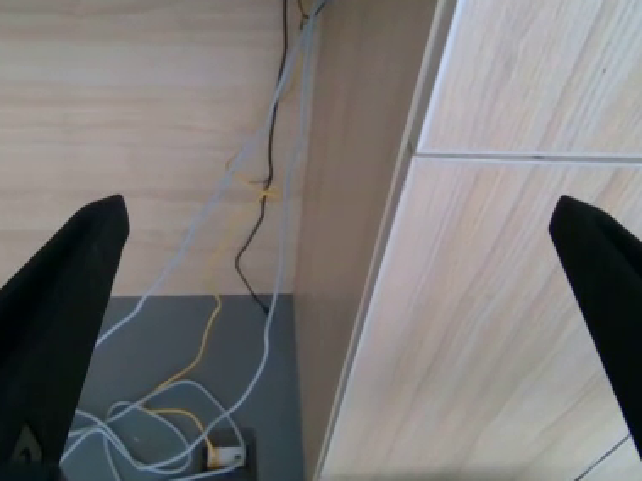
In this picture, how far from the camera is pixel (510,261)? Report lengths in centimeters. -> 52 centimeters
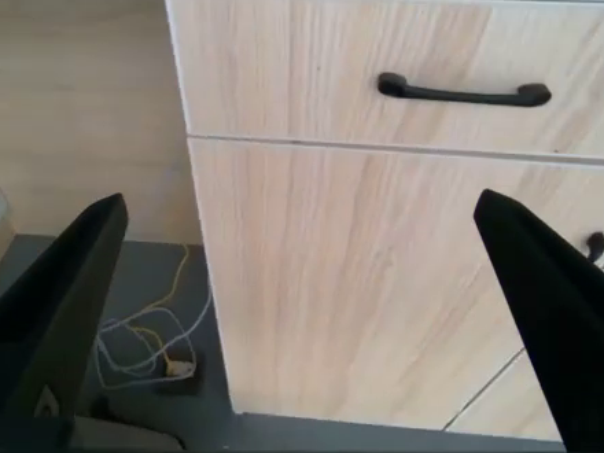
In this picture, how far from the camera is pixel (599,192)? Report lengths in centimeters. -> 48 centimeters
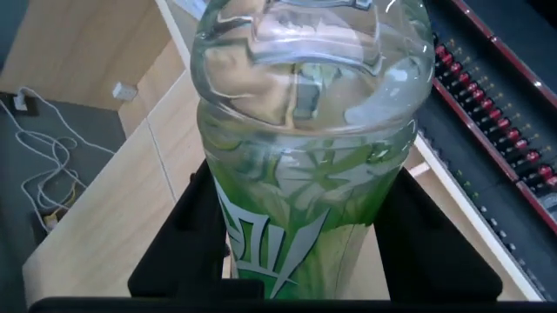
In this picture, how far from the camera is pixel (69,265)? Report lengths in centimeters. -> 67 centimeters
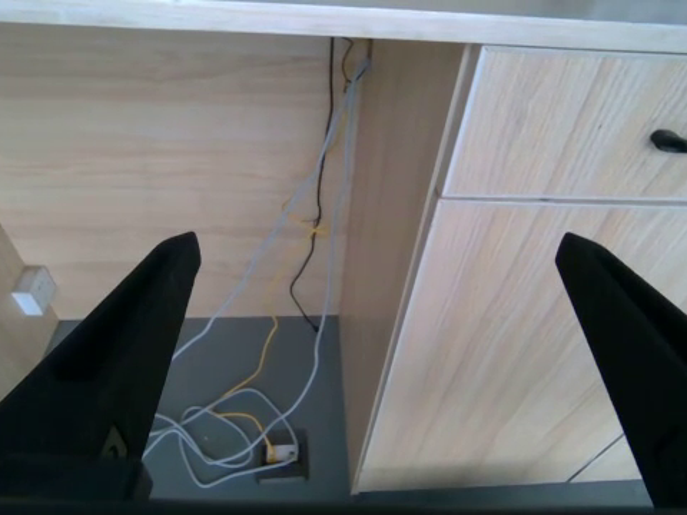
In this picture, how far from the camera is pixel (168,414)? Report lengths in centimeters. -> 115 centimeters
